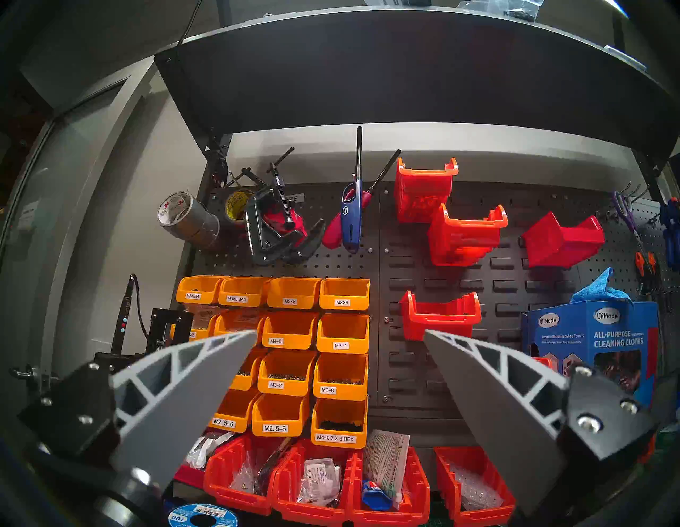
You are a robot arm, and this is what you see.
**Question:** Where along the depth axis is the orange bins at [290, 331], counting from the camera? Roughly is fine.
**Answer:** 19 inches

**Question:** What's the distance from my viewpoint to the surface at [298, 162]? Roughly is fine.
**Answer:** 32 inches

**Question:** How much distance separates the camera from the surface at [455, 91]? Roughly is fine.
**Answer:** 21 inches

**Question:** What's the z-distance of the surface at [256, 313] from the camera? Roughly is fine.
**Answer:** 20 inches

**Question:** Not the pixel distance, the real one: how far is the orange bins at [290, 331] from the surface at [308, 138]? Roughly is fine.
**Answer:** 26 inches

